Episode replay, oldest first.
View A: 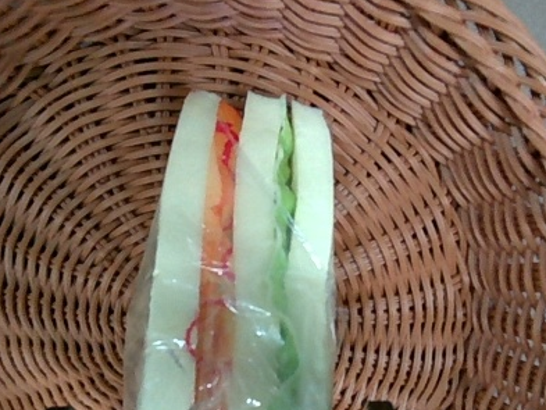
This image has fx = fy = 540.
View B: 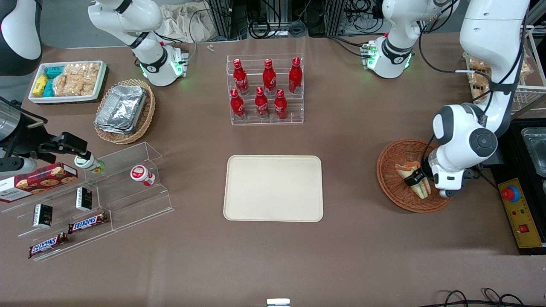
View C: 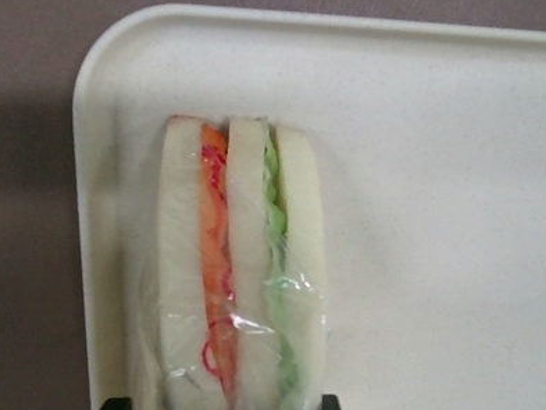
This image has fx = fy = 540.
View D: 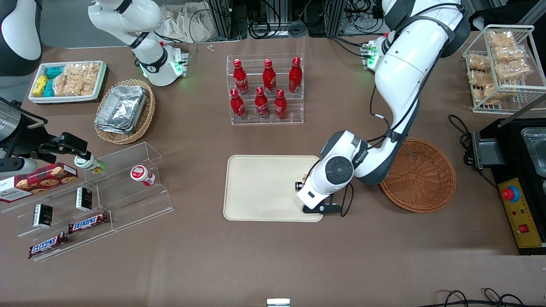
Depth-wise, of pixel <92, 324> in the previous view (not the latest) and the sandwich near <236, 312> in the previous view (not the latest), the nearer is the sandwich near <236, 312> in the previous view (not the latest).
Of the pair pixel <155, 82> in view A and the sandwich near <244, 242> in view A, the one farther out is pixel <155, 82> in view A.
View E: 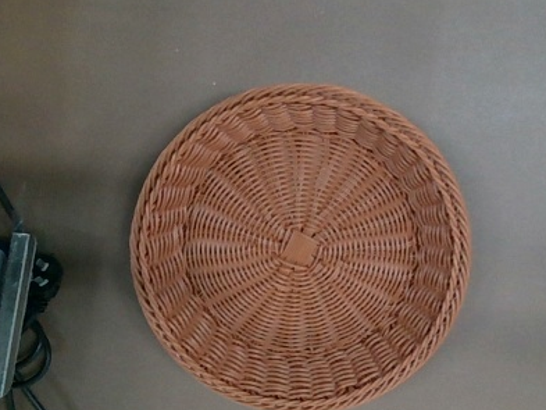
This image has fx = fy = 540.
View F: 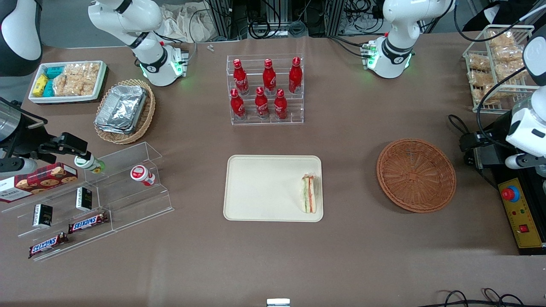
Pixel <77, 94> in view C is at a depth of 18.0cm.
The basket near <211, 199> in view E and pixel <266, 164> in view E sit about 6.0cm from each other.
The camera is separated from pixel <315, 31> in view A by 18.0cm.
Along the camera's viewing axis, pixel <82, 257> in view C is 19.1cm out.
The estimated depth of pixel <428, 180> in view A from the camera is 20.0cm.
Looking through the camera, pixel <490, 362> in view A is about 20.0cm away.
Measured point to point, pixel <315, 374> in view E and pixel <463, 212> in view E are 20.6cm apart.
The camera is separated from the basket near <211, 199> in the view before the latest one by 50.4cm.
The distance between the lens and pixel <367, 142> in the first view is 19.6cm.
